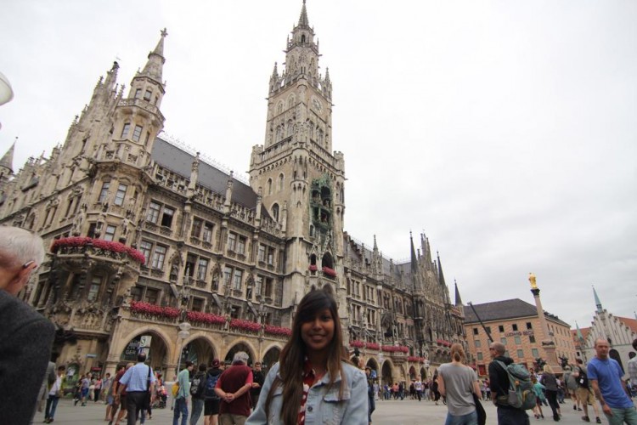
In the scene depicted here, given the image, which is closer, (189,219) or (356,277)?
(189,219)

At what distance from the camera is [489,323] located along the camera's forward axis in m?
70.7

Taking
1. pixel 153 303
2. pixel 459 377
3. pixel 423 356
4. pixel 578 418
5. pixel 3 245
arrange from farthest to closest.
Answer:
1. pixel 423 356
2. pixel 153 303
3. pixel 578 418
4. pixel 459 377
5. pixel 3 245

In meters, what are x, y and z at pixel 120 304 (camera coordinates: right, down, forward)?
(-11.11, 5.16, 20.66)

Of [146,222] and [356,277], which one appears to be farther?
[356,277]

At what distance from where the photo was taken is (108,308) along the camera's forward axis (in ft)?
67.8

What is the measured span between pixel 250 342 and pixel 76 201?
15.3m

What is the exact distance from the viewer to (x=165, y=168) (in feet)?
91.6

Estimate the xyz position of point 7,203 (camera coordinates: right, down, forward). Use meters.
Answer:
(-29.46, -0.84, 34.91)

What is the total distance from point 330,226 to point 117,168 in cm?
2219

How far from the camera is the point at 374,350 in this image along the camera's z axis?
39062mm

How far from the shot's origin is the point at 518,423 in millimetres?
5531

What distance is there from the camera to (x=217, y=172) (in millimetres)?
36781

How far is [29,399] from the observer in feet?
6.04

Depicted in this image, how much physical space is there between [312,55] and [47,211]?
38.4 meters

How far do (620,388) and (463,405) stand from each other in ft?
9.03

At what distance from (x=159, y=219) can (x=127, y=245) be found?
11.6ft

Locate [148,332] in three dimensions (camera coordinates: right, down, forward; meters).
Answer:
(-9.99, 7.05, 21.64)

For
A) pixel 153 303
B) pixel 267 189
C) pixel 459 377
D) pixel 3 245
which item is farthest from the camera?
pixel 267 189

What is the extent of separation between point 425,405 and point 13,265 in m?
25.0

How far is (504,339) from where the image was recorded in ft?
220

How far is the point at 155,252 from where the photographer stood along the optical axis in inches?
982
